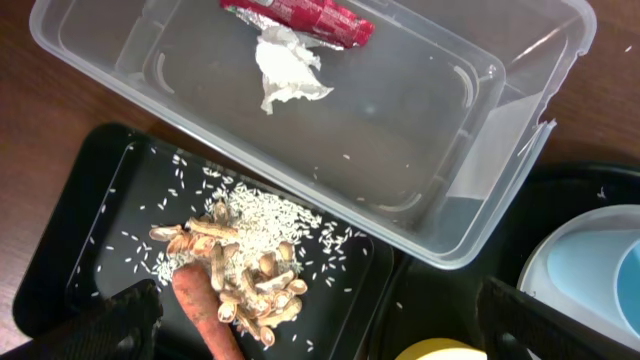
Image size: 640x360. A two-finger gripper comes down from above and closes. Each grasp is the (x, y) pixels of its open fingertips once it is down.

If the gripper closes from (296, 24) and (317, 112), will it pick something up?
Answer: Yes

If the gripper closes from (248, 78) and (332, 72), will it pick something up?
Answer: Yes

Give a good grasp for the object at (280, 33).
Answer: [[245, 73], [333, 68]]

